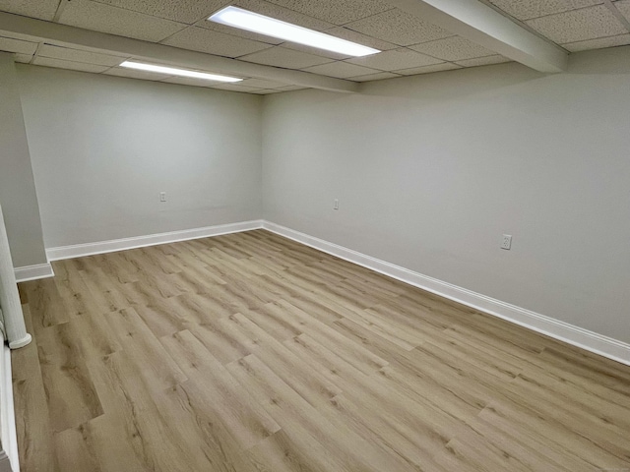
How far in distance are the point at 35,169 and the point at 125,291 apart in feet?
6.10

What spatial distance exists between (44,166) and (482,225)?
4.72 meters

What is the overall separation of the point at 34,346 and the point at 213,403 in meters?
1.50

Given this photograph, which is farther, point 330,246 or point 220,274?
point 330,246

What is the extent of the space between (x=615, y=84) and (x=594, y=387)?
204cm

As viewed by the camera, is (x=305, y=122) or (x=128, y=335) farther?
(x=305, y=122)

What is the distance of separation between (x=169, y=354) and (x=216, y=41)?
227 cm

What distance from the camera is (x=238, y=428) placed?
6.13ft

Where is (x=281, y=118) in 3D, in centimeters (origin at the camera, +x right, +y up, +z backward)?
(-51, 178, -529)

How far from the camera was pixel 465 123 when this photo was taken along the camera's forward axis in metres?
3.22

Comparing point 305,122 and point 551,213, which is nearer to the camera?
point 551,213

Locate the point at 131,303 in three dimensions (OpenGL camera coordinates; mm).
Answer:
(-1686, -619, -3209)

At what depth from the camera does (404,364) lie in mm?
2465

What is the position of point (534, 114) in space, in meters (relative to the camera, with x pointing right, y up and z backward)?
(1.74, 0.97, -2.78)

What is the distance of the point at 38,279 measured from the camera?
3.65 metres

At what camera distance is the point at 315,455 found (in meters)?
1.72

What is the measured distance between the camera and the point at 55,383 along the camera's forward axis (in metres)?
2.15

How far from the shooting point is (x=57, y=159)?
13.2 feet

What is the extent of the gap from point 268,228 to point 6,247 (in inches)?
150

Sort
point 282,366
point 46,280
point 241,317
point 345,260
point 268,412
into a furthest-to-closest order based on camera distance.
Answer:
point 345,260 → point 46,280 → point 241,317 → point 282,366 → point 268,412

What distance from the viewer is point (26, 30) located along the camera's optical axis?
7.14 ft

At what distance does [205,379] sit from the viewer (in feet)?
7.36

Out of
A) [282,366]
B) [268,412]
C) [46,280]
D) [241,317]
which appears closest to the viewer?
[268,412]
